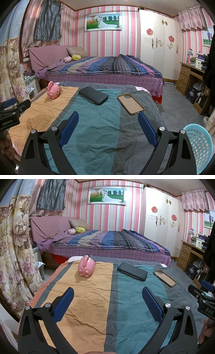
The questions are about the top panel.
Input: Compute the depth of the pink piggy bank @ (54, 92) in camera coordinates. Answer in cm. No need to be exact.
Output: ~38 cm
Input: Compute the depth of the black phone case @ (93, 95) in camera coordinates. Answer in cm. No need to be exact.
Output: ~41 cm
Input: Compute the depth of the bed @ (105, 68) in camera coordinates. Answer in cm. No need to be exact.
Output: ~100 cm
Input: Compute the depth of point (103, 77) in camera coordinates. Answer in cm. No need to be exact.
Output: ~97 cm
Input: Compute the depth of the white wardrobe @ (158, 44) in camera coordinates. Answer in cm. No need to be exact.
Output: ~177 cm
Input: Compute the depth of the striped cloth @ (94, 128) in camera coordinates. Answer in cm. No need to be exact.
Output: ~25 cm
